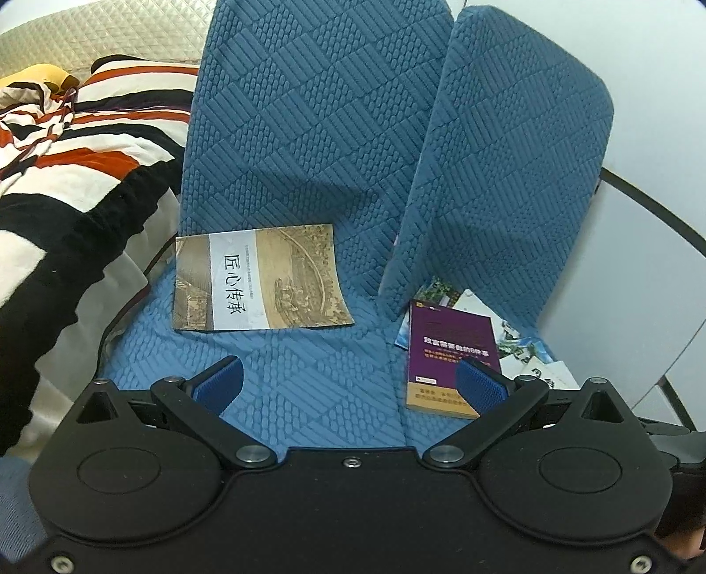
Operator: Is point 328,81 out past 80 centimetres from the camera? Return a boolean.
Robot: False
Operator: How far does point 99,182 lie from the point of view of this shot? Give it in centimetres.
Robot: 37.2 centimetres
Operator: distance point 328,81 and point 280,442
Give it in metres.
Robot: 0.504 metres
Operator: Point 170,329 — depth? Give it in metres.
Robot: 0.426 metres
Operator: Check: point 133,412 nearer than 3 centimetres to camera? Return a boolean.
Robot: False
